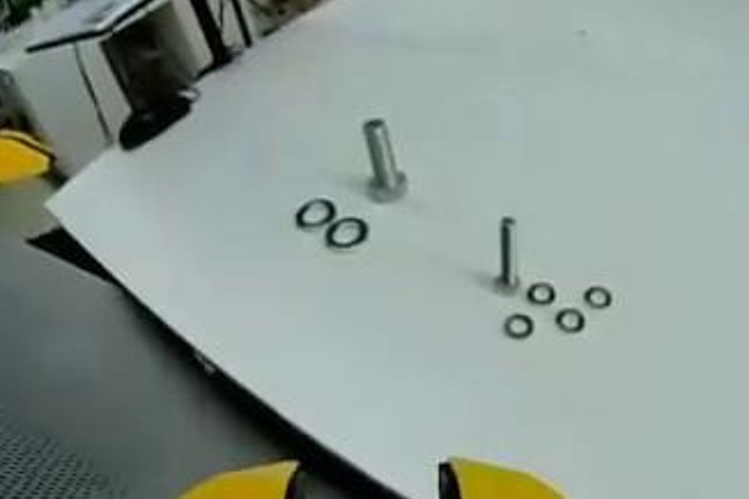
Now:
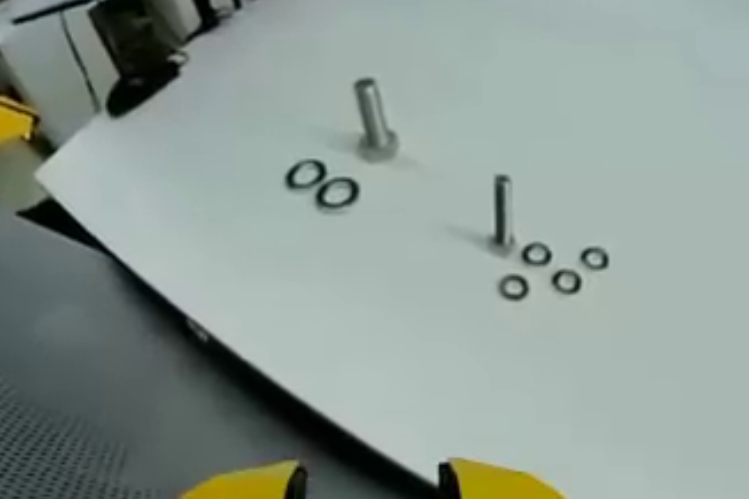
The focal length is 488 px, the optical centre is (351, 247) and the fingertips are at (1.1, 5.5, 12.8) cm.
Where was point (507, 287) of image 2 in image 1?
[512, 326]
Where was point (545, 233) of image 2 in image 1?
[550, 273]
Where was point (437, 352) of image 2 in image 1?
[442, 390]
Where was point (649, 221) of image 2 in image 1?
[653, 256]
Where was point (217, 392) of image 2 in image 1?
[222, 423]
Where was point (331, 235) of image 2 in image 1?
[338, 275]
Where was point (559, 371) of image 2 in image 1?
[562, 407]
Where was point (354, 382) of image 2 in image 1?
[359, 418]
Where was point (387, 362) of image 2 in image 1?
[392, 399]
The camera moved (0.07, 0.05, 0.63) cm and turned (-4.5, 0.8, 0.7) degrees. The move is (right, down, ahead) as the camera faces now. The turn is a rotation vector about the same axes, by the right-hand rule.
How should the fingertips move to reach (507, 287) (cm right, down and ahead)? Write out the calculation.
Match in image 1: (512, 326)
Lens distortion: small
Without the rotation = (512, 326) rotated by (4.5, -0.8, -0.7) degrees = (504, 285)
Disparity in x = 504 - 507 = -3 px, too small to triangulate
Depth ≈ 29.0 cm
Right of the camera ≈ 9.7 cm
Down from the camera ≈ 2.5 cm
Offset = (right, down, depth) - fingertips = (9.7, 2.5, 29.0) - (1.1, 5.5, 12.8) = (8.6, -3.0, 16.2) cm
Would closing now pinch that exact spot? no
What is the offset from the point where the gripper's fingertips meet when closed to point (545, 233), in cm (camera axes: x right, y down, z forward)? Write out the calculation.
Match in image 1: (550, 273)
Lens distortion: small
Without the rotation = (550, 273) rotated by (4.5, -0.8, -0.7) degrees = (542, 232)
Disparity in x = 542 - 545 = -3 px, too small to triangulate
Depth ≈ 30.9 cm
Right of the camera ≈ 13.0 cm
Down from the camera ≈ -1.0 cm
Offset = (right, down, depth) - fingertips = (13.0, -1.0, 30.9) - (1.1, 5.5, 12.8) = (11.9, -6.5, 18.1) cm
Would closing now pinch that exact spot? no
